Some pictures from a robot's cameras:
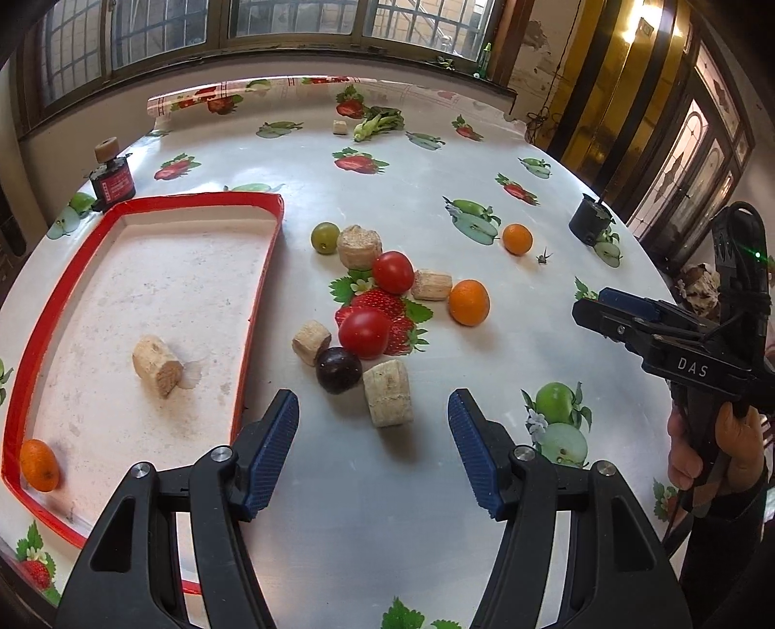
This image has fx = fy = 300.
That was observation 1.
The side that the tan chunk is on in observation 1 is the left.
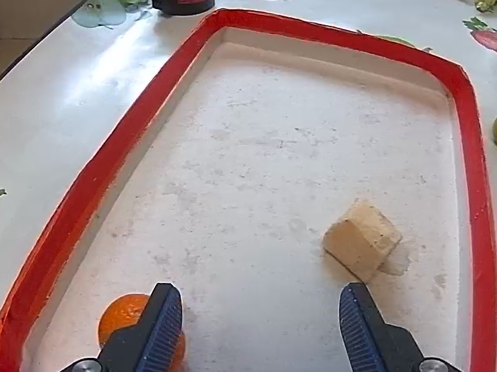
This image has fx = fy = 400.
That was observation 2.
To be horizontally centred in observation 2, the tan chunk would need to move left.
